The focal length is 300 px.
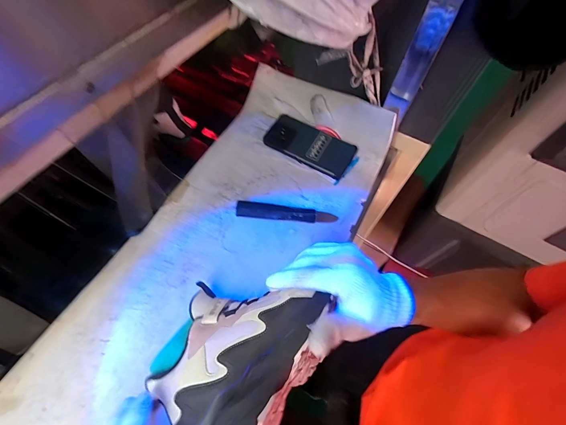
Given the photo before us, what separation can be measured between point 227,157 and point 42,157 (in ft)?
0.950

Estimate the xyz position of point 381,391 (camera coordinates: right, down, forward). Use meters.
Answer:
(0.145, 0.262, 0.441)

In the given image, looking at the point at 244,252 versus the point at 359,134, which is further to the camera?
the point at 359,134

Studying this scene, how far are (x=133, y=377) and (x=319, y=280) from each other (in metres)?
0.268

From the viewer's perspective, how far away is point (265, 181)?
53.5 cm

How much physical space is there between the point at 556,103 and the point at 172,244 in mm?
676

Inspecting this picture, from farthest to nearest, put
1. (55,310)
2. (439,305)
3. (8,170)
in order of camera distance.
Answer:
(55,310), (439,305), (8,170)

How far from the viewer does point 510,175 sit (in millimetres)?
635

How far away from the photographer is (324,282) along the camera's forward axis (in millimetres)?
328

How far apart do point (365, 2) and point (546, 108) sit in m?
0.437

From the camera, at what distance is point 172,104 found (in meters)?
0.548

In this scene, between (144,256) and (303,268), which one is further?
(144,256)

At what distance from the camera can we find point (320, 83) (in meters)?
0.588

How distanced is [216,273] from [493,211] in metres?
0.675

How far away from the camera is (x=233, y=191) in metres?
0.522

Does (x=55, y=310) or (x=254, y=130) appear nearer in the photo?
(x=55, y=310)

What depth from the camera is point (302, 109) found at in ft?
1.959

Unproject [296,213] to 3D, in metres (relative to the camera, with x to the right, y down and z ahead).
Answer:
(0.023, 0.002, 0.497)

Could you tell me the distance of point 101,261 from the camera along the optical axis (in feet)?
1.610

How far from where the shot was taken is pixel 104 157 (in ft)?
1.177

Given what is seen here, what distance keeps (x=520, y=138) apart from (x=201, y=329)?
66.5 cm

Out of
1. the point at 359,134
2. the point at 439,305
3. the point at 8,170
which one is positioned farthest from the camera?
the point at 359,134

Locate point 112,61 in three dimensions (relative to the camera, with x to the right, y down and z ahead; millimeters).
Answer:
(-174, -155, 308)
